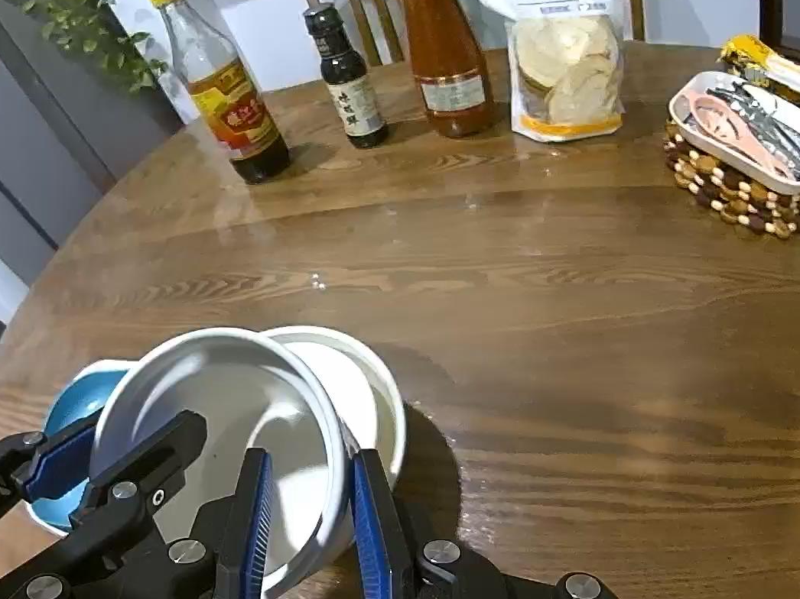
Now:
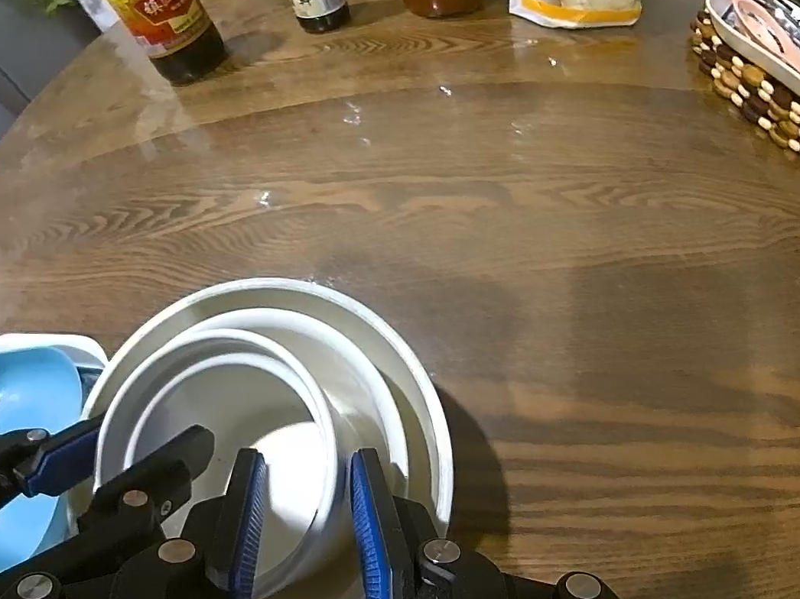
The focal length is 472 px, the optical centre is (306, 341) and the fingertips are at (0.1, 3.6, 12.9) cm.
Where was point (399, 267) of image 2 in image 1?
[400, 329]
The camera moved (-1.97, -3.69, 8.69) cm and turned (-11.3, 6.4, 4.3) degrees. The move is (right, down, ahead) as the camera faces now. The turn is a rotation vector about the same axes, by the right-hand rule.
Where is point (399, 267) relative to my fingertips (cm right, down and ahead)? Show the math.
Match in image 1: (400, 329)
Lens distortion: small
Corrected for the turn = (400, 329) rotated by (11.3, -6.4, -4.3) degrees = (343, 230)
Parallax in x = 343 - 399 = -56 px
Pixels from centre = 343 - 306 = 37 px
Depth = (focal length × move right - pixels from centre × move ahead) / parallax = (472 × (-1.97) - 37 × 8.69) / (-56) = (-929.84 - 321.53) / (-56) = -1251.37 / (-56) = 22.3 cm
Right of the camera = (x - centre x) × depth / focal length = (399 - 306) × 22.3 / 472 = 4.4 cm
Down from the camera = (y - centre y) × depth / focal length = (267 - 341) × 22.3 / 472 = -3.5 cm
From the fingertips = (right, down, depth) - fingertips = (4.4, -3.5, 22.3) - (0.1, 3.6, 12.9) = (4.3, -7.1, 9.4) cm
Between the fingers? no
